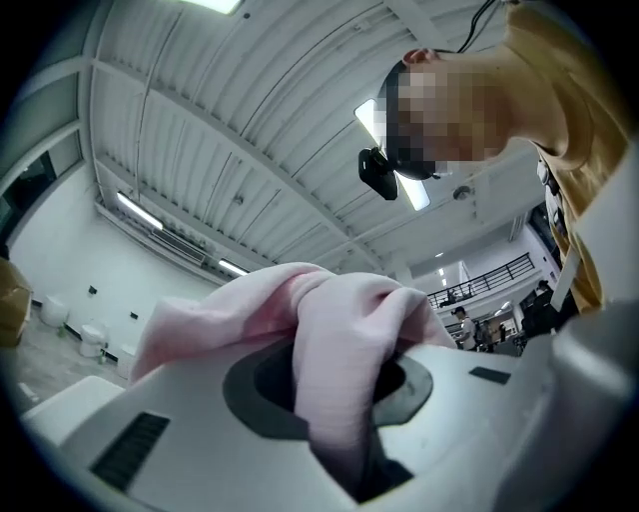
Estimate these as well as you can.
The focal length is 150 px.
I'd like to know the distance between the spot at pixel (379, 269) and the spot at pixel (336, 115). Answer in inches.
It's about 93.4 inches.

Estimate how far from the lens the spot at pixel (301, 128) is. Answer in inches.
Maybe 47.7 inches.

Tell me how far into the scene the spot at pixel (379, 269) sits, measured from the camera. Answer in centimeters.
Looks like 264.7 centimeters.

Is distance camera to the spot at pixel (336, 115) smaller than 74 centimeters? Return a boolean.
False

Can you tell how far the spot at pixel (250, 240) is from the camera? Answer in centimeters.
About 254.9 centimeters.

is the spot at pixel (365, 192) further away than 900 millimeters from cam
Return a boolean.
True

